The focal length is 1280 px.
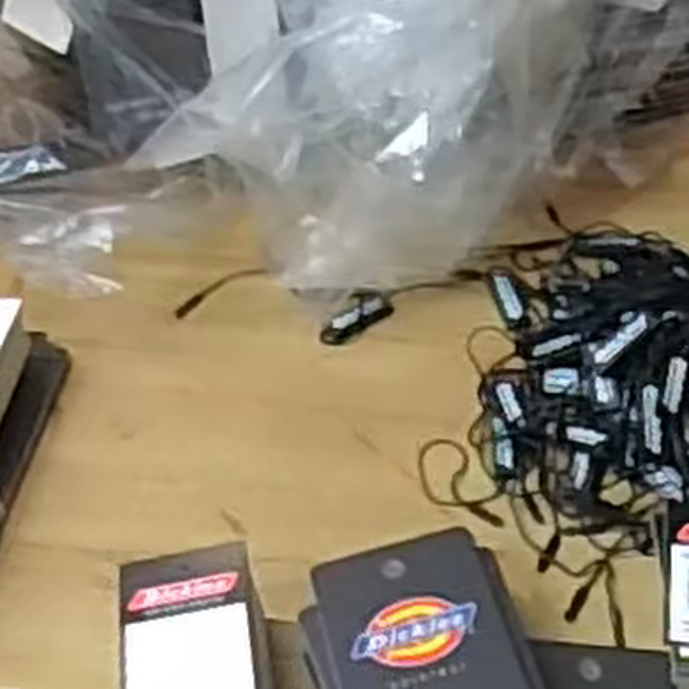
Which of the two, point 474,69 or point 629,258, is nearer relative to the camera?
point 474,69

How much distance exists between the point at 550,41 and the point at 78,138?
18.4 cm

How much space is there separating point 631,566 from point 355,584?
91mm

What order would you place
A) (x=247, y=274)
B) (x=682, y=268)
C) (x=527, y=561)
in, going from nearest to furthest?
(x=527, y=561)
(x=682, y=268)
(x=247, y=274)

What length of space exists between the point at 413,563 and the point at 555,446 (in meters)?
0.08

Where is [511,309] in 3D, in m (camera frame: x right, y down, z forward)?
(0.064, -0.014, 0.494)

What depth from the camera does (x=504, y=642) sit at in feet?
1.21

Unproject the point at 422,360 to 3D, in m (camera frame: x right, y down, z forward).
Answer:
(0.029, 0.006, 0.484)

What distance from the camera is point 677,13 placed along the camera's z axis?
531 millimetres

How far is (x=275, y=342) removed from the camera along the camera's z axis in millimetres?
502

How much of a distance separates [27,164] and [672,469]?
0.798 feet

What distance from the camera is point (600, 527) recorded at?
42.1cm

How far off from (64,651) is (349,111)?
0.22 meters

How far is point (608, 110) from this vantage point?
528 millimetres

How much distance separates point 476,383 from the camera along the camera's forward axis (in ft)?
1.55

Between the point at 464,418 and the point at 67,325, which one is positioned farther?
the point at 67,325

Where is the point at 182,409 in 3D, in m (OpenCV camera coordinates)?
(-0.060, 0.024, 0.481)

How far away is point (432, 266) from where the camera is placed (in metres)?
0.50

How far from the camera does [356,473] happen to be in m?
0.45

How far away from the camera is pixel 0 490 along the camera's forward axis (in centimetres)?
45.4

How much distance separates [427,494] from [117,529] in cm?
10.7

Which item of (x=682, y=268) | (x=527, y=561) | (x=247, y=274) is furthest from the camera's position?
(x=247, y=274)

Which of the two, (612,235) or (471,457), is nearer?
(471,457)
